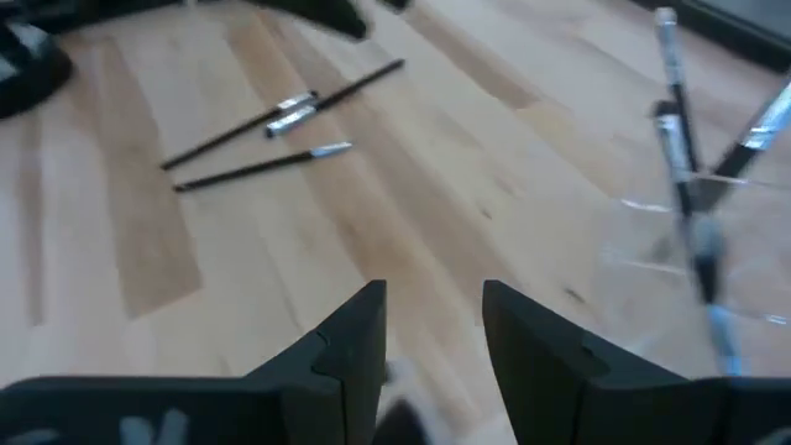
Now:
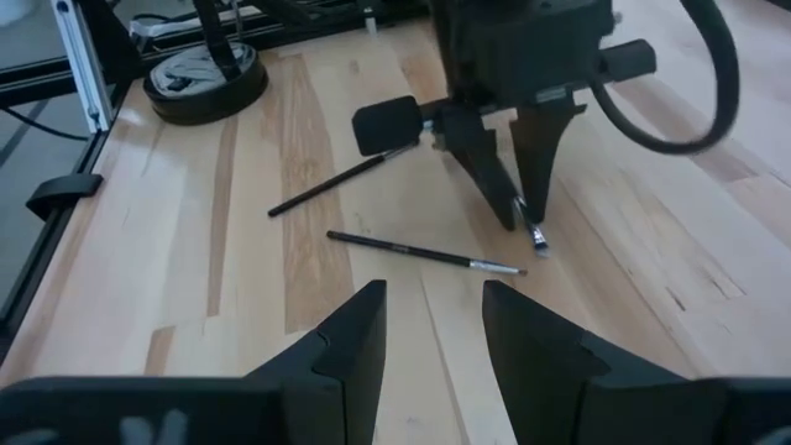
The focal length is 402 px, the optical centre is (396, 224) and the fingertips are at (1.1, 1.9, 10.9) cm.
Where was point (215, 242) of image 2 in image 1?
[31, 249]
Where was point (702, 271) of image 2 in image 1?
[499, 182]
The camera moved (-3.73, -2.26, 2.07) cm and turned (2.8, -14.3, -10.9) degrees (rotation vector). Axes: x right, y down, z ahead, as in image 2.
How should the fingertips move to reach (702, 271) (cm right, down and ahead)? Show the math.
Match in image 1: (499, 182)
Lens distortion: small
Without the rotation = (499, 182) rotated by (-2.8, 14.3, 10.9) degrees = (620, 231)
Parallax in x = 620 − 702 = -82 px
Pixels from centre = 620 − 396 = 224 px
Depth = (focal length × move right − pixels from centre × move ahead) / parallax = (402 × (-3.73) − 224 × 2.07) / (-82) = (-1499.46 − 463.68) / (-82) = -1963.14 / (-82) = 23.9 cm
Right of the camera ≈ 18.4 cm
Down from the camera ≈ 2.8 cm
From the fingertips = (right, down, depth) − fingertips = (18.4, 2.8, 23.9) − (1.1, 1.9, 10.9) = (17.3, 0.9, 13.0) cm
Between the fingers? no
